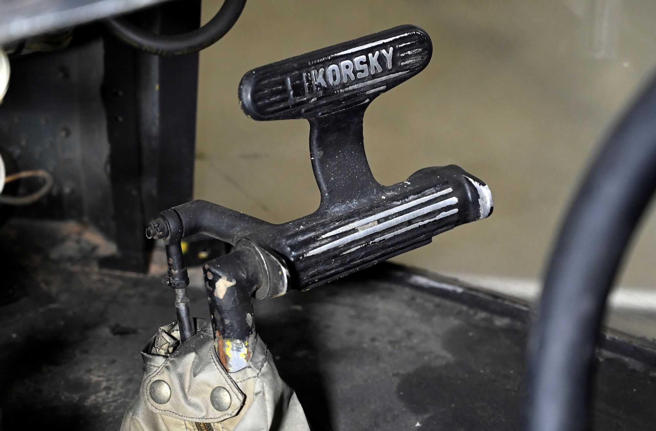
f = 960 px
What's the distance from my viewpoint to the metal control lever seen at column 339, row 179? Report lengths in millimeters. 648
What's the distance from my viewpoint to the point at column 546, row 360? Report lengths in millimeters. 414
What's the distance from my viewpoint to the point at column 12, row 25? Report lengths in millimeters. 467
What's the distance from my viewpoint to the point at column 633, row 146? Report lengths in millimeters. 396
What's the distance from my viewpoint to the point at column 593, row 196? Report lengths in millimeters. 404
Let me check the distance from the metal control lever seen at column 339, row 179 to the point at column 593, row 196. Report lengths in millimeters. 266
